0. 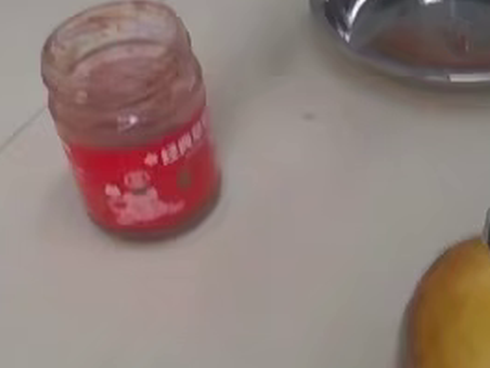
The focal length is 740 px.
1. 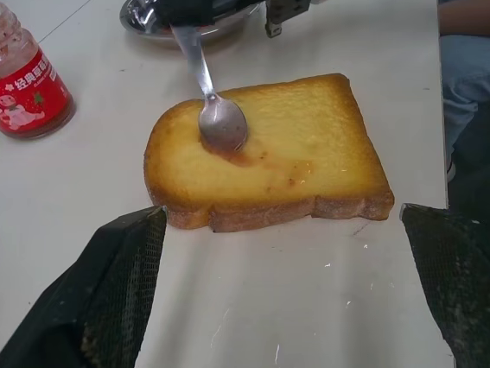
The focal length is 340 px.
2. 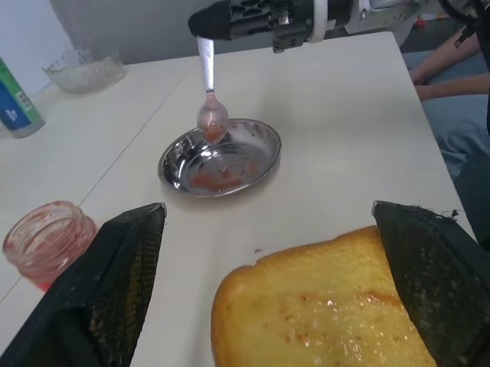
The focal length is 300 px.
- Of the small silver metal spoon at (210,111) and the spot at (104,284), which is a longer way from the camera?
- The small silver metal spoon at (210,111)
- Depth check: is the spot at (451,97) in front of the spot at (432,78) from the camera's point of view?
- Yes
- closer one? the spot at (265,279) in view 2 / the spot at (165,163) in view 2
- The spot at (265,279) in view 2
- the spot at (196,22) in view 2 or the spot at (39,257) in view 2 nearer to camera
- The spot at (39,257) in view 2
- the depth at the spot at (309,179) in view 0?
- Around 12.3 in
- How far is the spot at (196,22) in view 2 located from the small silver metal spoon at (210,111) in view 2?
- Around 2.8 in
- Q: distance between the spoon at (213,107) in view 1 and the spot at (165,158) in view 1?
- Around 1.7 in
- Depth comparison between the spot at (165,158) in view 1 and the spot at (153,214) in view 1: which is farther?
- The spot at (165,158) in view 1
